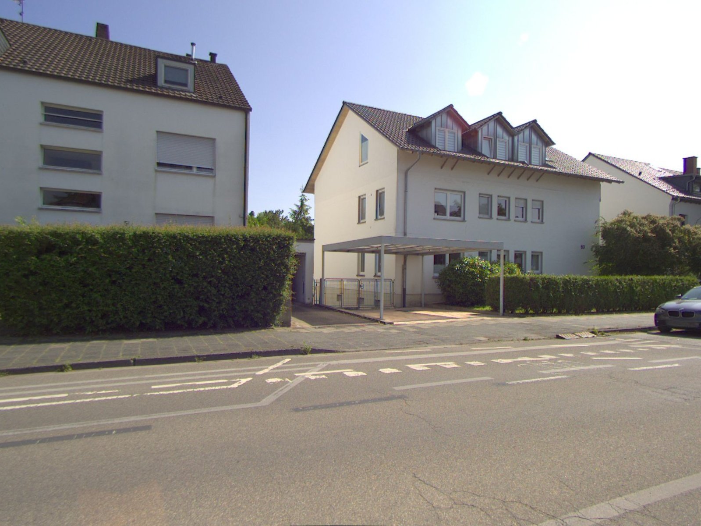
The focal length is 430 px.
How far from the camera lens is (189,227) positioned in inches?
387

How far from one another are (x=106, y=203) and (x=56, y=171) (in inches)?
69.0

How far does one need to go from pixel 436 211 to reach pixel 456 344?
13.2 meters

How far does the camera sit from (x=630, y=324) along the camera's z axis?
43.7 ft

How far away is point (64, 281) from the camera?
8867mm

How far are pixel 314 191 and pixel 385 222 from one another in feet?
32.6

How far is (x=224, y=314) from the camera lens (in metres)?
10.8

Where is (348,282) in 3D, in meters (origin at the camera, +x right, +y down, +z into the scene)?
(-0.11, 1.04, 24.35)

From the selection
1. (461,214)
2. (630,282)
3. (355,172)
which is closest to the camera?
(630,282)

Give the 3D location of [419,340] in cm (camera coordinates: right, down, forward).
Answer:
(152, 166, 964)

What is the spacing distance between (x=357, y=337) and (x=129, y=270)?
5.30 meters

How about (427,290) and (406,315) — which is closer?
(406,315)

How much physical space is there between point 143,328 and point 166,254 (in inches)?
64.2

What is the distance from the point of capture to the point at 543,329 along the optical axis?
11.8 metres

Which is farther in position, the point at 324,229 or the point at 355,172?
the point at 324,229

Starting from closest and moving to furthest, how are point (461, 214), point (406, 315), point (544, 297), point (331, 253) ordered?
1. point (406, 315)
2. point (544, 297)
3. point (461, 214)
4. point (331, 253)

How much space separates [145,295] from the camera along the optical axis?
985 cm

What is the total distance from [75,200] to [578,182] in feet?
85.6

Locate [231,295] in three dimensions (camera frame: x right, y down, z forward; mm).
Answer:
(-2919, 773, 10546)

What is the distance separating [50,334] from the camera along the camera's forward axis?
27.2 feet

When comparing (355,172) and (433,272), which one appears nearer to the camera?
(433,272)

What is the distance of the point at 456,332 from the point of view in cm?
1079

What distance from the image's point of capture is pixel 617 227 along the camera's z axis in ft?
79.6
